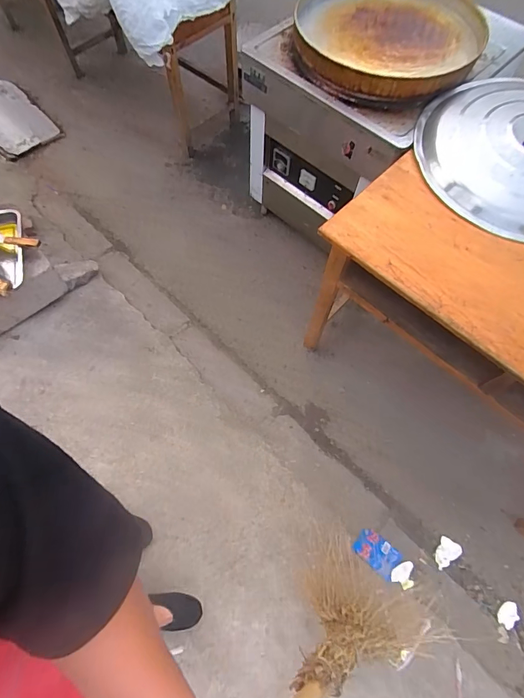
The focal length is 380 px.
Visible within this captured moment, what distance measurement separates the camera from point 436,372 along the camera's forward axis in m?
1.43

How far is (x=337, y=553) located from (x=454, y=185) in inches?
42.32

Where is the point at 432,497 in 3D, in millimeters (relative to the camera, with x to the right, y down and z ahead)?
(567, 495, 1315)

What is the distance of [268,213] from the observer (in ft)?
5.71

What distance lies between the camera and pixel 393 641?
2.663 ft

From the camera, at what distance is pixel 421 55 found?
110.7 cm

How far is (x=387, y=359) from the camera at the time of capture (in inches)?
57.92

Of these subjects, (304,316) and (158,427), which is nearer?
(158,427)

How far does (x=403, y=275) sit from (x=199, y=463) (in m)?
0.84

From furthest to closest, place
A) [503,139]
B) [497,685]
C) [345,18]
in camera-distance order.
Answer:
1. [345,18]
2. [497,685]
3. [503,139]

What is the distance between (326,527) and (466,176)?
1082 mm

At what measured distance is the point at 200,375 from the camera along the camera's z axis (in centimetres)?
143.1

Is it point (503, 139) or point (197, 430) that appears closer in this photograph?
point (503, 139)

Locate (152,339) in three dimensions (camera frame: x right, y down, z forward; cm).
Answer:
(-42.8, -3.7, 146.7)

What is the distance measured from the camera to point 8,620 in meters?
0.26

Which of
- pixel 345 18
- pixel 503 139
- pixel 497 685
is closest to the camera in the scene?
pixel 503 139

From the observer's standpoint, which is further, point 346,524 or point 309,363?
point 309,363

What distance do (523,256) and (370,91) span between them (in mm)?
593

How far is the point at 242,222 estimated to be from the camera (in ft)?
5.78

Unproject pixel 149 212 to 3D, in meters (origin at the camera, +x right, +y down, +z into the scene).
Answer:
(-0.596, -0.725, 1.981)

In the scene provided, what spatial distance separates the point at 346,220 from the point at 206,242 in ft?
3.57

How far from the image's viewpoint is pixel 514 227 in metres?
0.94

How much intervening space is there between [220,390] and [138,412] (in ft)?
0.97
